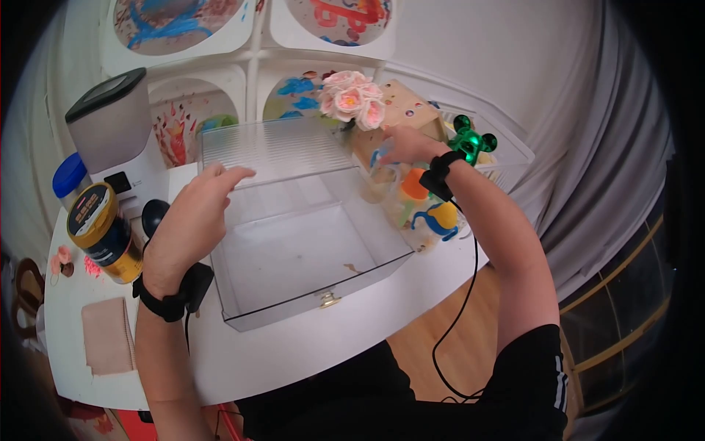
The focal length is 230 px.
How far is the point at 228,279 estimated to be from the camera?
37.8cm

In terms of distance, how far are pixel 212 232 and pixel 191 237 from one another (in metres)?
0.028

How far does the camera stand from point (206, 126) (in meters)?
0.606

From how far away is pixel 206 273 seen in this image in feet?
0.792

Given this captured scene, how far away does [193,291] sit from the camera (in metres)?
0.229

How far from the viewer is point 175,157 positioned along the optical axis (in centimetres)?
61.1

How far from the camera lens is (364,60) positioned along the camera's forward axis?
67.0 cm

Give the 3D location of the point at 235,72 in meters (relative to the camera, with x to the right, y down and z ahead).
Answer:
(-0.306, -0.417, 0.531)

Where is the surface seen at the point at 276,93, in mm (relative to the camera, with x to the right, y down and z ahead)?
(-213, -412, 687)

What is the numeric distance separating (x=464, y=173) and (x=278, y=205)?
40.1 cm

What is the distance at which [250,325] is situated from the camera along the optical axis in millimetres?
332

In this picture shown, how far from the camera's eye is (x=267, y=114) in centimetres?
71.3

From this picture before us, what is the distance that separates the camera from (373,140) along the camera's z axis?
0.643 metres

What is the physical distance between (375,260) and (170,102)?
0.728 metres

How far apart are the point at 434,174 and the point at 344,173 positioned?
321mm

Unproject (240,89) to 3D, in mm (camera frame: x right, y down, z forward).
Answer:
(-304, -381, 582)

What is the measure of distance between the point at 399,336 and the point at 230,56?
52.55 inches

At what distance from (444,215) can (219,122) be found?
708 millimetres
